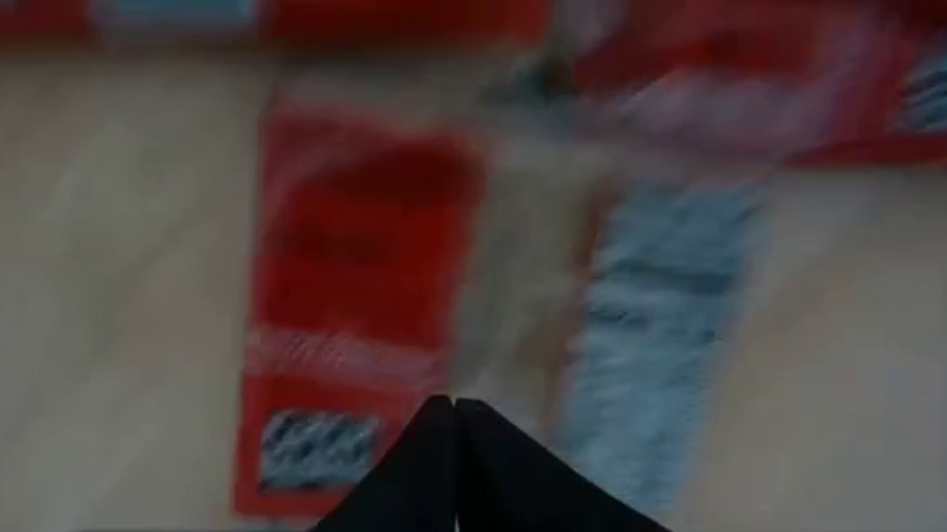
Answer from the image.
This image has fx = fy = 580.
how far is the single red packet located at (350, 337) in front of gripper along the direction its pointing ~30 mm
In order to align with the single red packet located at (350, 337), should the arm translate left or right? left
